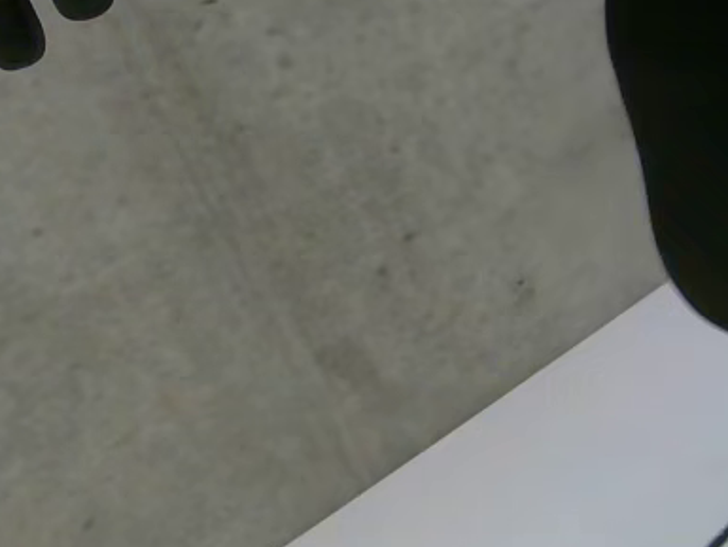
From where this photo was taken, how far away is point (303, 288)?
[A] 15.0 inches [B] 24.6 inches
B
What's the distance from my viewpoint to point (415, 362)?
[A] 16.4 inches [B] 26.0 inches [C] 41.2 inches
B
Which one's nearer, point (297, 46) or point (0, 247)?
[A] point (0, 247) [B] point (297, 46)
A
